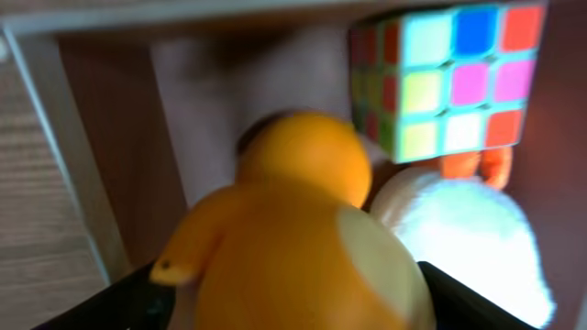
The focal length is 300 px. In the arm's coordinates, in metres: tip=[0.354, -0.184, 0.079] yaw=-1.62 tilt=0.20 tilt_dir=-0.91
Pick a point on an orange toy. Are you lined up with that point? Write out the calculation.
Orange toy: at (300, 266)
Spot straight below the gripper: (272, 175)
Gap right in the picture ≈ -0.001 m
Gap up in the picture ≈ 0.021 m (measured parallel to the ground, though from here the point appears below the landing spot)
Picture right, in the arm's axes = (cos(yaw), sin(yaw)) = (cos(-1.62), sin(-1.62)) = (-0.049, -0.999)
Picture up, in the arm's axes = (-sin(yaw), cos(yaw)) = (0.999, -0.049)
Move = gap right × picture right + gap up × picture up = -0.001 × (-0.049, -0.999) + 0.021 × (0.999, -0.049) = (0.021, 0.000) m
New position = tip + move = (0.354, -0.184) + (0.021, 0.000) = (0.375, -0.184) m
Length of the move = √(0.021² + 0.000²) = 0.021 m
Lined up (within 0.02 m)? 0.021 ≥ 0.02, so no
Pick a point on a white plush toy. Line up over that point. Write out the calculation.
White plush toy: at (455, 220)
Spot straight below the gripper: (272, 175)
Gap right in the picture ≈ 0.077 m
Gap up in the picture ≈ -0.003 m
Picture right, in the arm's axes = (cos(yaw), sin(yaw)) = (cos(-1.62), sin(-1.62)) = (-0.049, -0.999)
Picture up, in the arm's axes = (-sin(yaw), cos(yaw)) = (0.999, -0.049)
Move = gap right × picture right + gap up × picture up = 0.077 × (-0.049, -0.999) + (-0.003) × (0.999, -0.049) = (-0.007, -0.077) m
New position = tip + move = (0.354, -0.184) + (-0.007, -0.077) = (0.347, -0.261) m
Length of the move = √((-0.007)² + (-0.077)²) = 0.077 m
Lined up before the move (within 0.02 m)? 0.077 ≥ 0.02, so no
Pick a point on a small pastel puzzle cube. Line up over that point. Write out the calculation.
Small pastel puzzle cube: at (443, 60)
Spot straight below the gripper: (272, 175)
Gap right in the picture ≈ 0.063 m
Gap up in the picture ≈ 0.064 m
Picture right, in the arm's axes = (cos(yaw), sin(yaw)) = (cos(-1.62), sin(-1.62)) = (-0.049, -0.999)
Picture up, in the arm's axes = (-sin(yaw), cos(yaw)) = (0.999, -0.049)
Move = gap right × picture right + gap up × picture up = 0.063 × (-0.049, -0.999) + 0.064 × (0.999, -0.049) = (0.061, -0.066) m
New position = tip + move = (0.354, -0.184) + (0.061, -0.066) = (0.415, -0.250) m
Length of the move = √(0.061² + (-0.066)²) = 0.090 m
Lined up before the move (within 0.02 m)? 0.090 ≥ 0.02, so no
